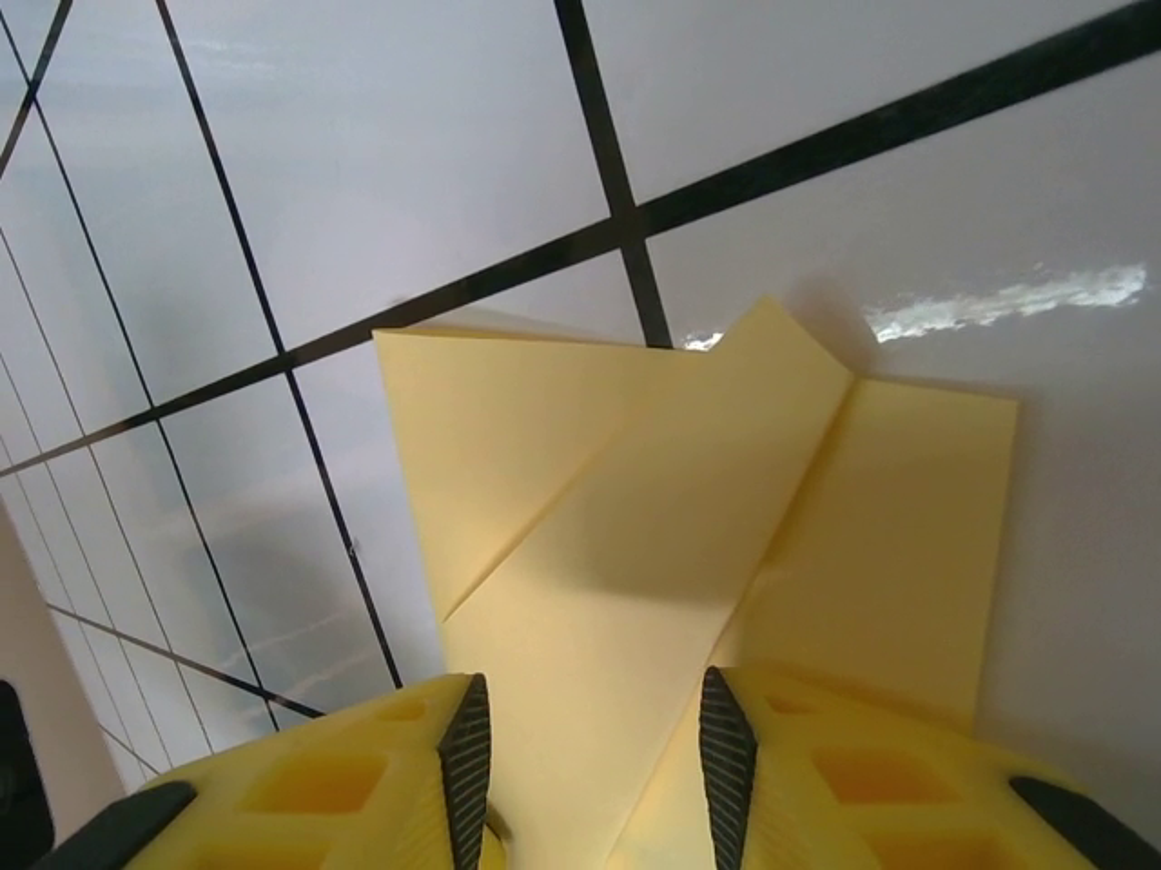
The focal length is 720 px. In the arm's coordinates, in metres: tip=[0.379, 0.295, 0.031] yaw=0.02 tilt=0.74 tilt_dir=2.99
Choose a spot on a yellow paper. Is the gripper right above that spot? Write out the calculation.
Yellow paper: at (590, 629)
Going straight down, the gripper lands at: (669, 649)
Gap right in the image ~ -0.015 m
Gap up in the image ~ -0.003 m
Image right, in the arm's axes = (cos(yaw), sin(yaw)) = (cos(0.02), sin(0.02)) = (1.000, 0.020)
Image up, in the arm's axes = (-sin(yaw), cos(yaw)) = (-0.020, 1.000)
Move = gap right * image right + gap up * image up = -0.015 * (1.000, 0.020) + (-0.003) * (-0.020, 1.000) = (-0.015, -0.003) m
New position = tip + move = (0.379, 0.295) + (-0.015, -0.003) = (0.364, 0.292) m
Length of the move = sqrt((-0.015)**2 + (-0.003)**2) = 0.015 m
Lined up (within 0.02 m)? 0.015 < 0.02, so yes
